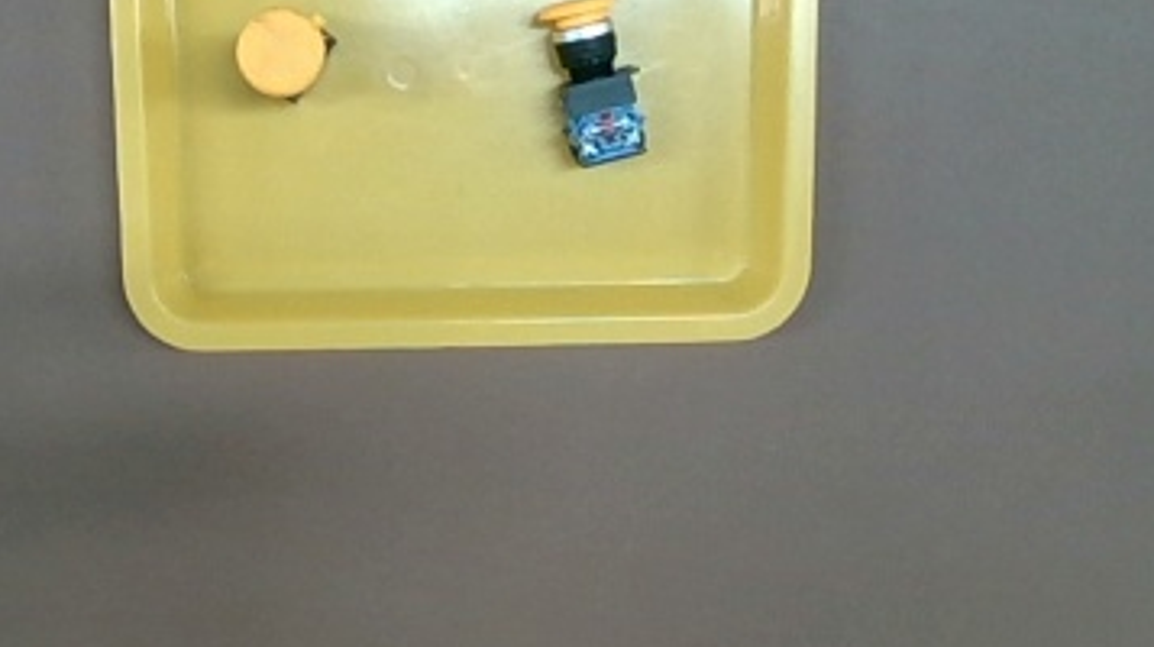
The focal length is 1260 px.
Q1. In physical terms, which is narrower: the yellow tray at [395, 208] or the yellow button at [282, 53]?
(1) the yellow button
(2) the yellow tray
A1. 1

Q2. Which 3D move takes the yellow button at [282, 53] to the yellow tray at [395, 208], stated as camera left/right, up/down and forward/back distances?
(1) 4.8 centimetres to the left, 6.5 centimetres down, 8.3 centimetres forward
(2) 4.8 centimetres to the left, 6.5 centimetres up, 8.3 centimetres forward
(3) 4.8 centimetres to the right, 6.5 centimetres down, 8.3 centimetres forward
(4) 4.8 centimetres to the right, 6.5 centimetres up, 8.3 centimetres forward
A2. 3

